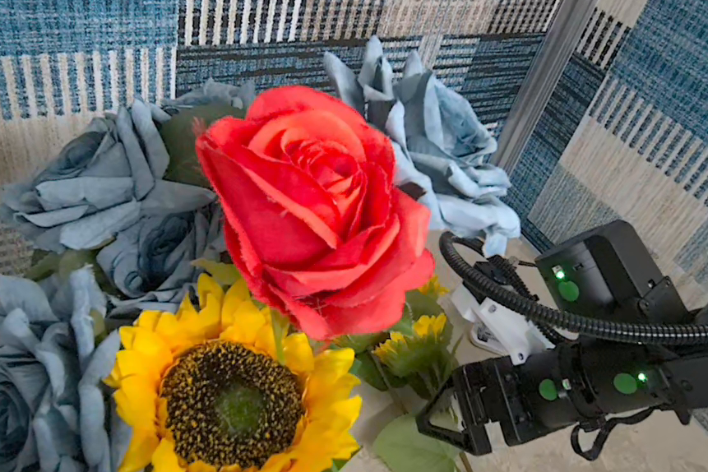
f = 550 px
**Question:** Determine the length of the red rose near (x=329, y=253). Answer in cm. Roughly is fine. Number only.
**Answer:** 8

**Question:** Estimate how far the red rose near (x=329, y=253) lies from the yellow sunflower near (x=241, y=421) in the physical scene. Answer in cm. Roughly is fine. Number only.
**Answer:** 7

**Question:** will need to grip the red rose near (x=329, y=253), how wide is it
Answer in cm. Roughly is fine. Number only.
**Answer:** 5

